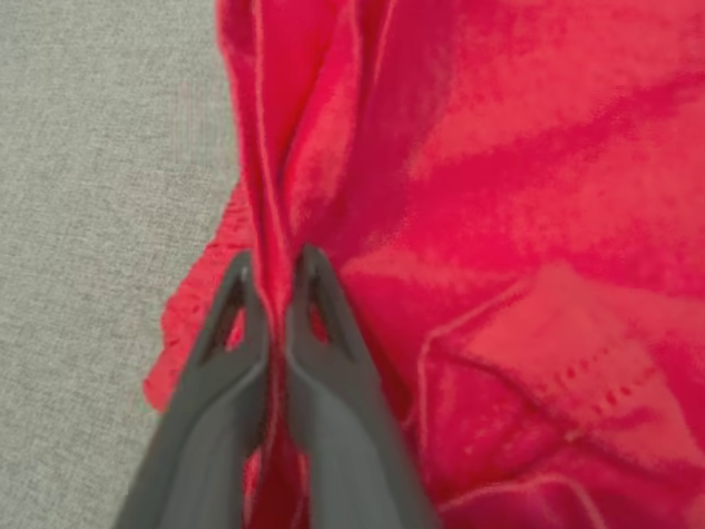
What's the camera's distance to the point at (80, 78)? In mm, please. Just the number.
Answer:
230
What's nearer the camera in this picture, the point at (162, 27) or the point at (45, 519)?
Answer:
point at (45, 519)
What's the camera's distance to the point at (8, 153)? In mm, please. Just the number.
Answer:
227
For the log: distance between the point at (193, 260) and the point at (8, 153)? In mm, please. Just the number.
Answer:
105
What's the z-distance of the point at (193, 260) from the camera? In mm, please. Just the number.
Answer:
184
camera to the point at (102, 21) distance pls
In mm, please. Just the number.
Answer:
240
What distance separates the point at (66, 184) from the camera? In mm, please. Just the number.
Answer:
212
